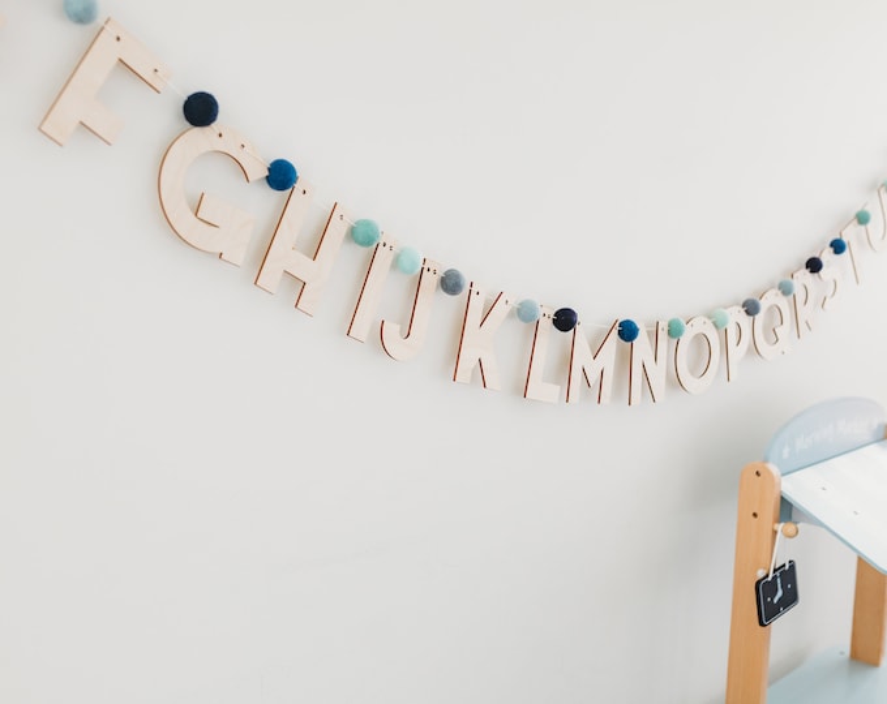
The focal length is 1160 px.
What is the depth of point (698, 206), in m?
1.417
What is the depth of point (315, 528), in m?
1.136
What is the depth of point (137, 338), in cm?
101.5
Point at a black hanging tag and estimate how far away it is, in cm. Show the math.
Position in the image: (776, 593)
Endpoints: (761, 625), (793, 561)
Span in pixels = √((793 - 761)² + (625 - 561)²) = 72 px
Physical span ≈ 8.5 cm
Distance from the camera = focal length × physical span / span in pixels = 1160 × 8.5 / 72 = 136.9 cm
